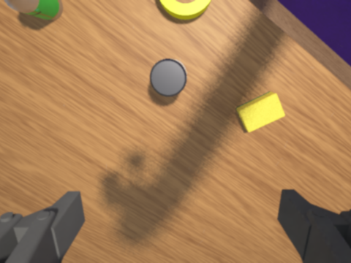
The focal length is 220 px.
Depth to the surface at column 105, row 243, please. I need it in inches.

25.9

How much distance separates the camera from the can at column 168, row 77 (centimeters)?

38.8

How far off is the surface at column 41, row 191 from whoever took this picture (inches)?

24.2

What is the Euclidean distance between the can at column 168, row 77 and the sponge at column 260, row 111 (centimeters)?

22.5

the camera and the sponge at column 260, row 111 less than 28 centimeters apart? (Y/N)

N

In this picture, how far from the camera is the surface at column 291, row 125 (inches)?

20.8

